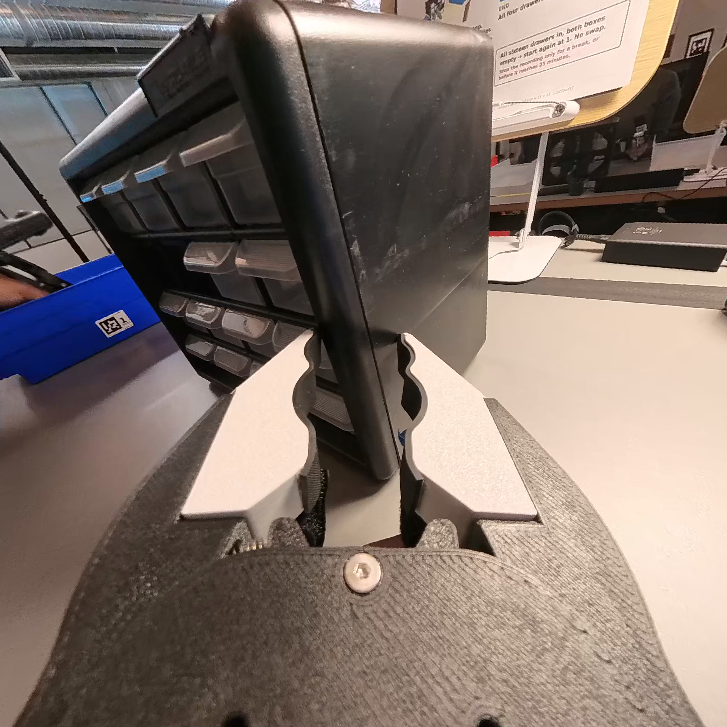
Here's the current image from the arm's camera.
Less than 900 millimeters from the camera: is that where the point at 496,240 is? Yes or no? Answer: yes
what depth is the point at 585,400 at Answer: 218 millimeters
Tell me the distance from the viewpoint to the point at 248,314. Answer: 194 millimeters
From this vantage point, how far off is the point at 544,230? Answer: 481 millimeters
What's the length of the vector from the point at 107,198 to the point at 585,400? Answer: 378 millimeters
